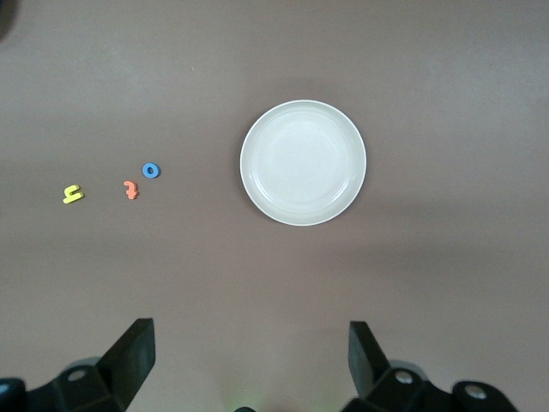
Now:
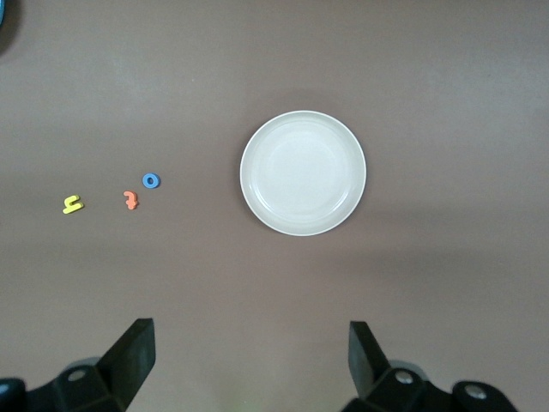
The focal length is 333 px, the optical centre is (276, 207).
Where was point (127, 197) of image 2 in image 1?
[127, 187]
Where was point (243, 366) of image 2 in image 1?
[243, 355]
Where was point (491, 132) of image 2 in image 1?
[492, 122]
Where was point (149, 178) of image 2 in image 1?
[149, 168]
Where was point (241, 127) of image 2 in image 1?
[241, 117]
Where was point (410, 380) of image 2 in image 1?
on the gripper
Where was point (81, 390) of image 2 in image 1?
on the gripper
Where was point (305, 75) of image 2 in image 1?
[306, 64]
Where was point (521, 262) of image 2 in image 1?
[519, 252]
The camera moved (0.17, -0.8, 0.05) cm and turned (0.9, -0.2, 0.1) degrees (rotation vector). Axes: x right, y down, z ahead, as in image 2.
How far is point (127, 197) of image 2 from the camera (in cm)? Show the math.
Match in image 1: (127, 187)
Lens distortion: small
With the camera's turn undone = (127, 187) rotated by (-0.9, 0.2, -0.1) degrees = (128, 193)
Shift in y = 193 − 197 = -4 px, too small to triangulate
Depth by eye ≈ 56.1 cm
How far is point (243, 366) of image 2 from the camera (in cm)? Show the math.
Match in image 1: (243, 355)
Lens distortion: small
With the camera's turn undone = (243, 355) rotated by (-0.9, 0.2, -0.1) degrees = (244, 361)
Shift in y = 361 − 366 = -5 px, too small to triangulate
Depth by eye ≈ 63.0 cm
